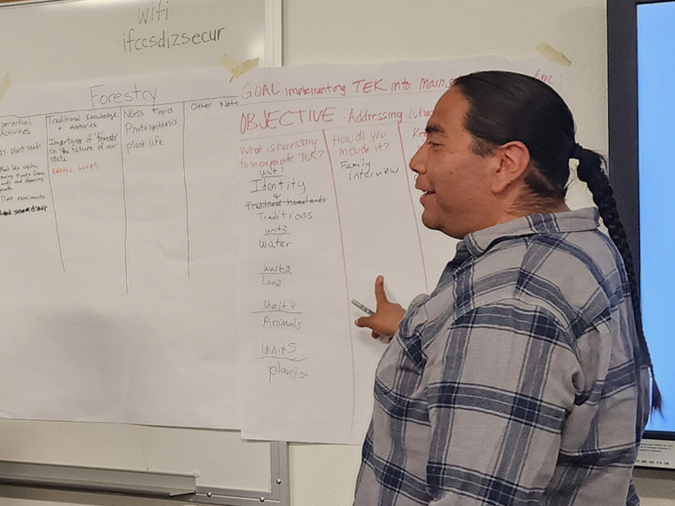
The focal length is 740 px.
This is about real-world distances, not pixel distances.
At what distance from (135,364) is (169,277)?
22 cm

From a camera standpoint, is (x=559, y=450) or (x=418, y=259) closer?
(x=559, y=450)

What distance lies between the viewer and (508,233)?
937 millimetres

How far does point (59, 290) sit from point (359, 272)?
0.74m

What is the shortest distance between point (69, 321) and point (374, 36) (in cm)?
98

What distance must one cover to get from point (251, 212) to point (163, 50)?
0.44 meters

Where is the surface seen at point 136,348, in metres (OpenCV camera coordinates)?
(-0.47, 0.22, 1.73)

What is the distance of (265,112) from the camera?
165 cm

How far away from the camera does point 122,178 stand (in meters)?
1.74

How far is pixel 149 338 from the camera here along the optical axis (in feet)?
5.64

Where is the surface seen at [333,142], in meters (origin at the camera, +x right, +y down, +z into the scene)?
(-0.01, -0.24, 1.60)

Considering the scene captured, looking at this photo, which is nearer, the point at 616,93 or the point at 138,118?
the point at 616,93

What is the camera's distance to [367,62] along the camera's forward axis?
5.30ft

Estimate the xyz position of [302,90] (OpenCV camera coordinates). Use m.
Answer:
(-0.08, -0.36, 1.62)

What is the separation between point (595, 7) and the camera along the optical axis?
4.96 feet

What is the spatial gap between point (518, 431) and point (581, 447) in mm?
131

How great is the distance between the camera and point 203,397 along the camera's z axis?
1681 millimetres

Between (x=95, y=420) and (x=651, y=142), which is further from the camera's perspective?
(x=95, y=420)

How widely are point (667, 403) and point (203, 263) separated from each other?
3.32 feet

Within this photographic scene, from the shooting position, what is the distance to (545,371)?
32.7 inches

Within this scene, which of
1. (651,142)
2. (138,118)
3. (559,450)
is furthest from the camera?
(138,118)

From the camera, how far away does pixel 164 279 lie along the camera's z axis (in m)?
1.71

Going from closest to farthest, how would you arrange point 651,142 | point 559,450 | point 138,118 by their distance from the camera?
point 559,450 → point 651,142 → point 138,118
